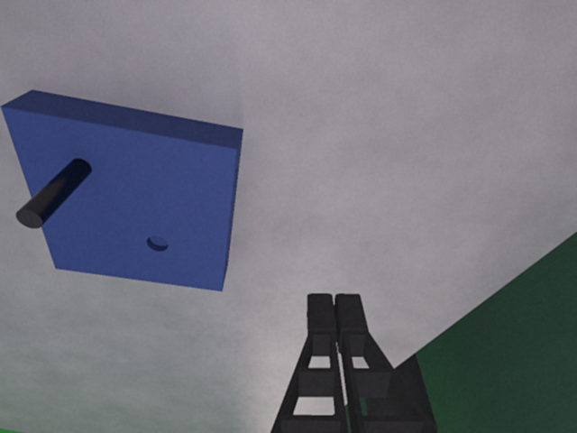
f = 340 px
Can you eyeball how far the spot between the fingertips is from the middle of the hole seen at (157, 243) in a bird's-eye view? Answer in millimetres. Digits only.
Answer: 124
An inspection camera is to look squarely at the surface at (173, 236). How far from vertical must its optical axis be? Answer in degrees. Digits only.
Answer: 0
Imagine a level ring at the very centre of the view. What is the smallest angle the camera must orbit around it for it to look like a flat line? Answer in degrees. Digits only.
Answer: 52
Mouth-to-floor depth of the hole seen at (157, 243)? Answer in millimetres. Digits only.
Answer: 6
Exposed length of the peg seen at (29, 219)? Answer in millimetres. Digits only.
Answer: 50
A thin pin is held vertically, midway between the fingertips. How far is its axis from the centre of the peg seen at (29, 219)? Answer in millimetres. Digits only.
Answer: 142
